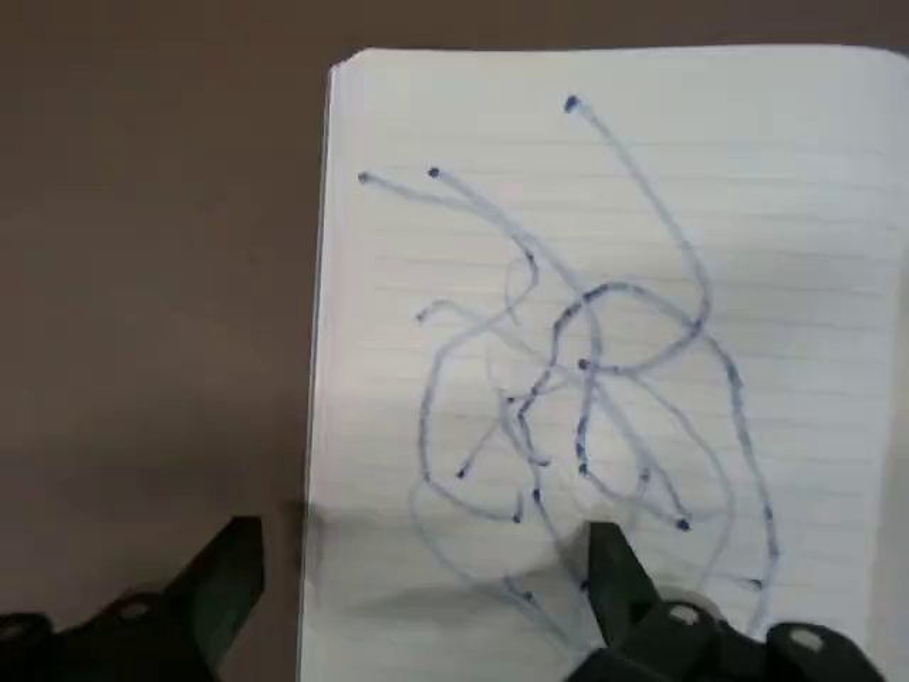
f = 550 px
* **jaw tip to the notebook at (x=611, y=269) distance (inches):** 3.4
